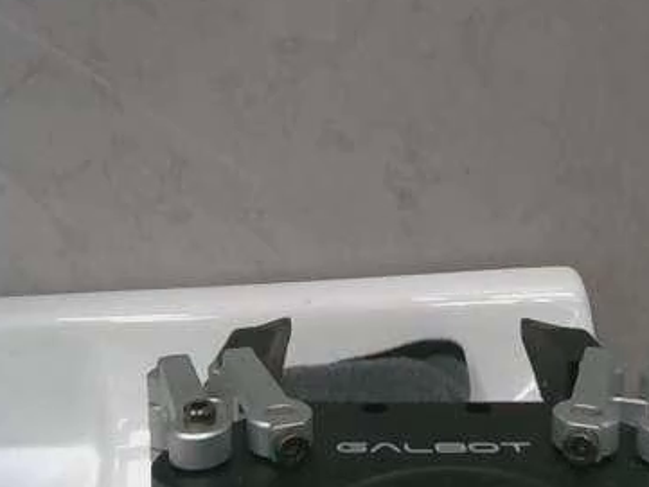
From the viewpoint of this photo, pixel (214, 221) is 30.7 cm away.
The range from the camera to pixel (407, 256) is 31.4 cm.
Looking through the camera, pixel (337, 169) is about 29.4 cm away.
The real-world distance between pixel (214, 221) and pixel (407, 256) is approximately 8.6 cm.
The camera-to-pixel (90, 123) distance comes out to 28.7 cm.
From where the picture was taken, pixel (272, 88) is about 27.7 cm away.
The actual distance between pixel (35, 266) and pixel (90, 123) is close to 7.5 cm.
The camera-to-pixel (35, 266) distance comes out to 32.1 cm.
